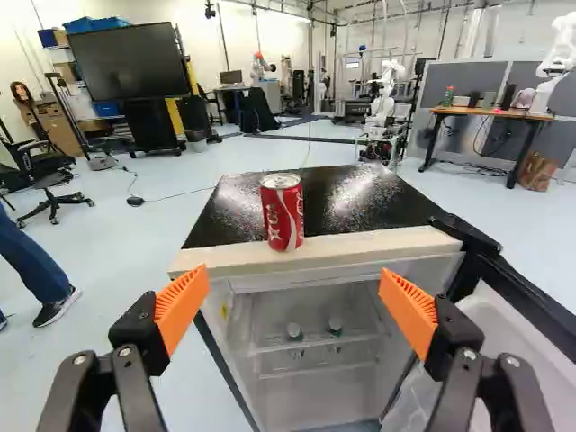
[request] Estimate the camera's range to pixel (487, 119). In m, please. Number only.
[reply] 2.55
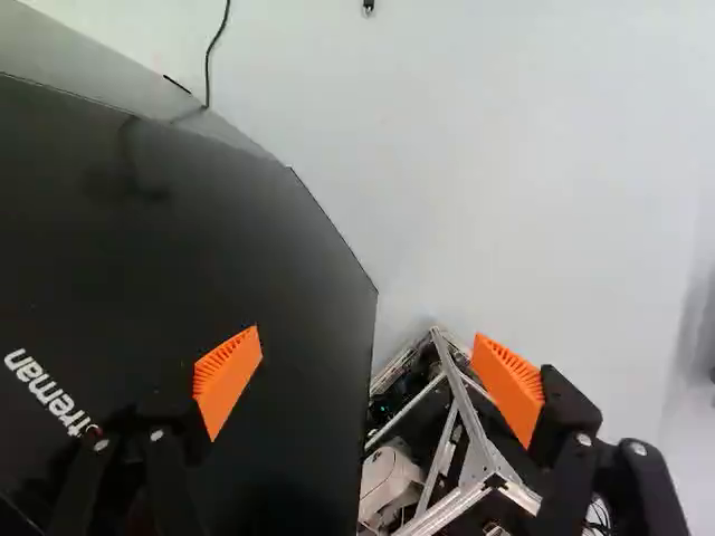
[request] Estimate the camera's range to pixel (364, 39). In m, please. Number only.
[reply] 0.70
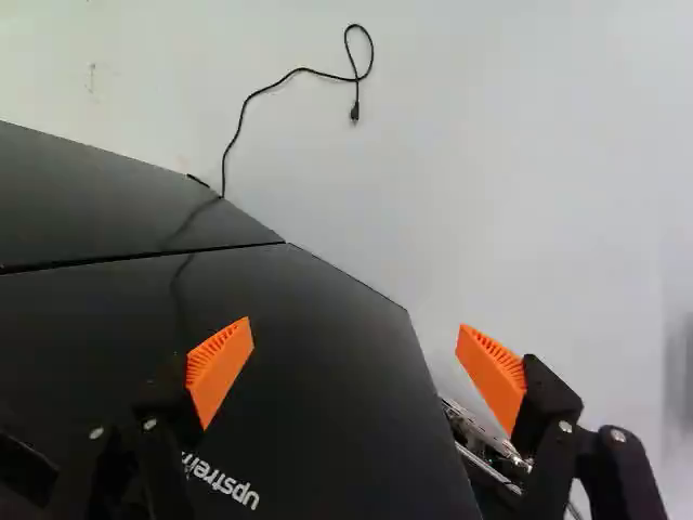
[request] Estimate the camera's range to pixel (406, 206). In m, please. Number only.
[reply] 0.86
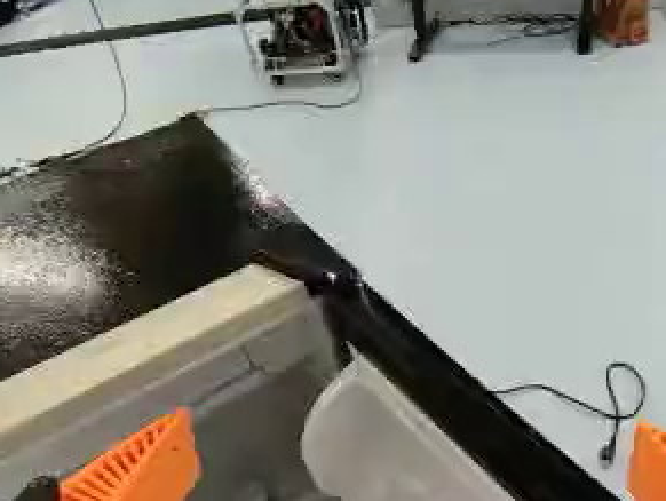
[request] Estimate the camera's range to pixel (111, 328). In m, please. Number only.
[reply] 0.43
